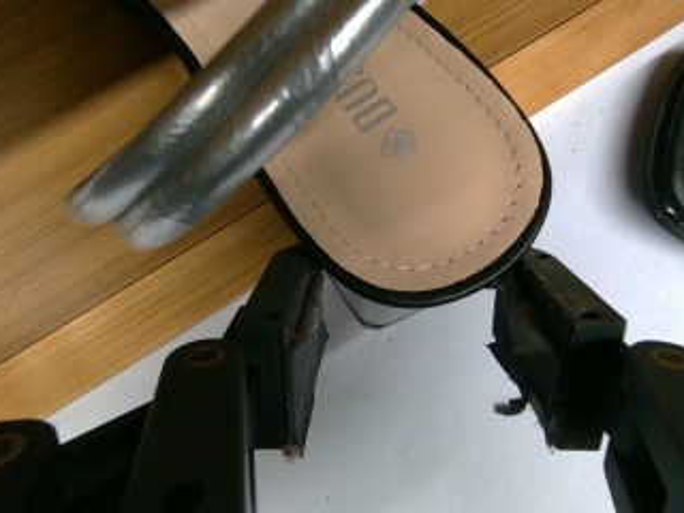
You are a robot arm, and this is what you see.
- distance camera to the spot at (447,377): 15.0 cm
- measured depth of the spot at (460,195): 8.9 cm
- depth at the spot at (539,65): 15.5 cm
- the spot at (13,165) distance to camera: 15.4 cm
- the spot at (163,336) depth (from camera): 14.4 cm
- d(the spot at (460,195), the spot at (163,336)): 10.1 cm
